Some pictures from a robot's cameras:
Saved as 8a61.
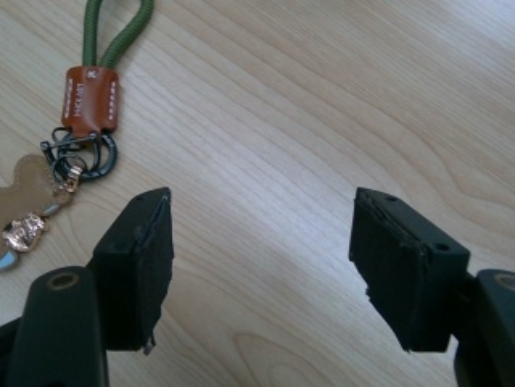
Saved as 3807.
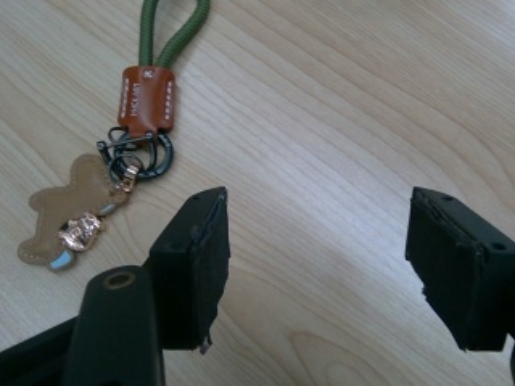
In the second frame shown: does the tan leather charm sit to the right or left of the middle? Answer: left
